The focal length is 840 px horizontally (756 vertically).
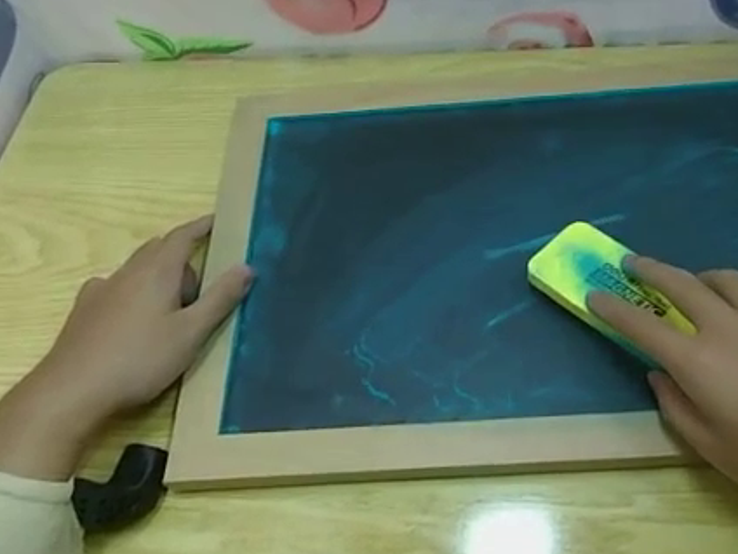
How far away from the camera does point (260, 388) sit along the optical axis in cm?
48.2

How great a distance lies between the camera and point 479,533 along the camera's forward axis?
0.436 metres

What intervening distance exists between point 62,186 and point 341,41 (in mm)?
232

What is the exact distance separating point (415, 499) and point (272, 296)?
0.154m

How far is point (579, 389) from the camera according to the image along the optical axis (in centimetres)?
45.0

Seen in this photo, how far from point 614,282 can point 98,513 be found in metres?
0.289

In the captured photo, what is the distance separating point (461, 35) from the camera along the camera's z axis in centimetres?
60.0

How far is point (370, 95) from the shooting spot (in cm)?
59.4

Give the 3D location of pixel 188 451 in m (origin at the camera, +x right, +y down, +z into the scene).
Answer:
(-0.093, 0.099, 0.471)

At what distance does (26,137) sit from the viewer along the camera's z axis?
641 millimetres

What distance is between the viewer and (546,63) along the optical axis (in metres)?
0.593

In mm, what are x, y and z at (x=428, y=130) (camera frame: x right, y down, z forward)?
(41, -113, 570)

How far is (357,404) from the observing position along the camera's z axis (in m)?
0.467

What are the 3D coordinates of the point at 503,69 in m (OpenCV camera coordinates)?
(0.099, -0.169, 0.595)

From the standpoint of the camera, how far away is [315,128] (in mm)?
581
